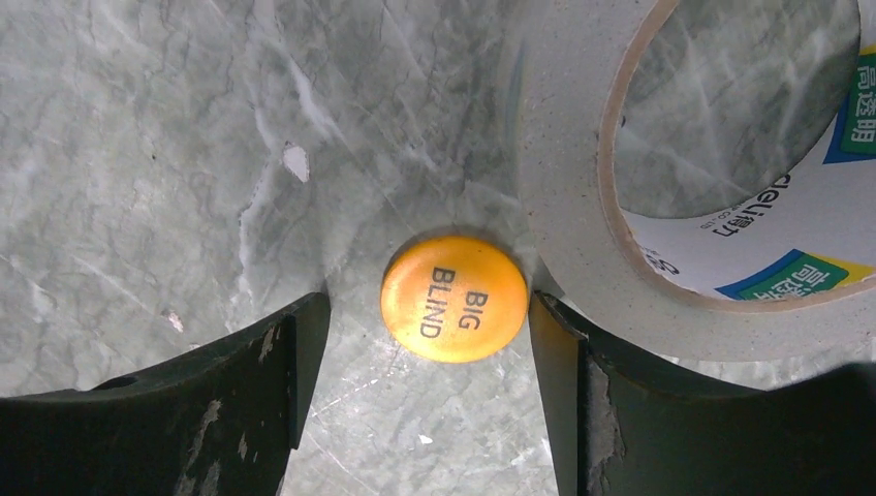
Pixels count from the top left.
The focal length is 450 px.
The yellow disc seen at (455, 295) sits 1.1cm from the gripper's fingertips.
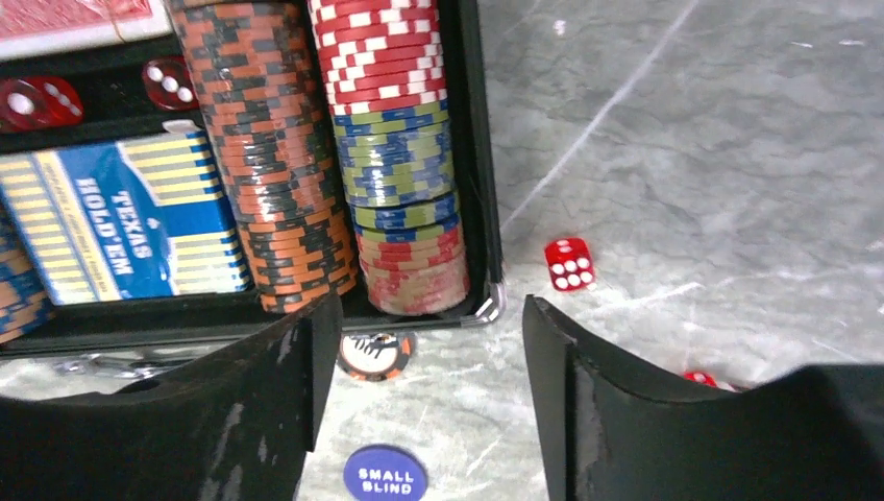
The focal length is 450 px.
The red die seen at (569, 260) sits 6.4cm from the gripper's fingertips.
